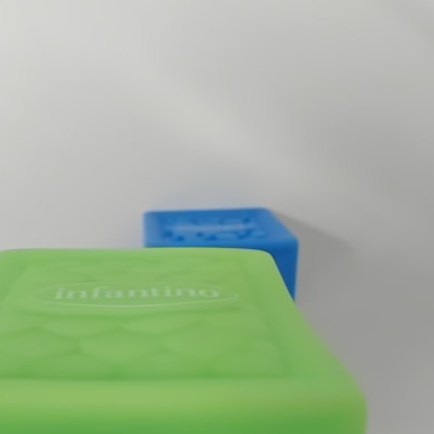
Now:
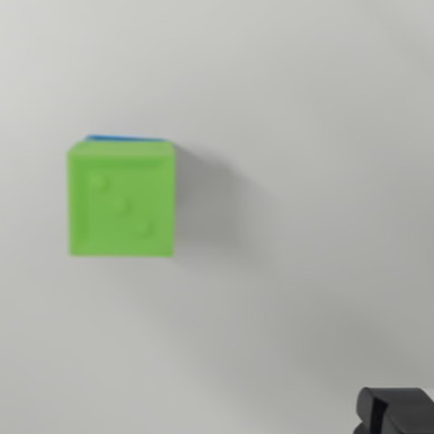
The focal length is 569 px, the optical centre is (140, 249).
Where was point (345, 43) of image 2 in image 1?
out of view
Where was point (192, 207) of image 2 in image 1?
[312, 301]
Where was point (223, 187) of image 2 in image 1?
[359, 266]
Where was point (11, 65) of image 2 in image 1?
[20, 118]
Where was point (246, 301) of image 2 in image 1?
[400, 427]
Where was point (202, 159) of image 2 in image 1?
[324, 228]
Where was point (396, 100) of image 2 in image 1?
out of view
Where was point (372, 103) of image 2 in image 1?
out of view
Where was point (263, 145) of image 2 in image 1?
[419, 199]
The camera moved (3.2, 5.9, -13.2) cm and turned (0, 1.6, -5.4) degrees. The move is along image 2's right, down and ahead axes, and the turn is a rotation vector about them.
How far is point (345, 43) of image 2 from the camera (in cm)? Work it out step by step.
In image 1: out of view, so can't triangulate
Estimated depth ≈ 36.4 cm
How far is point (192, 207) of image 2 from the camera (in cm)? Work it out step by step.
In image 1: (312, 301)
Lens distortion: small
Corrected for the turn = (312, 301) rotated by (0, -1.6, 5.4) degrees = (289, 316)
Shift in y = 316 - 207 = 109 px
Pixels from centre = 316 - 249 = 67 px
Depth = (focal length · move down - pixels from centre · move ahead) / shift = (569 · 5.9 - 67 · (-13.2)) / 109 = (3357.1 - (-884.4)) / 109 = 4241.5 / 109 = 38.9 cm
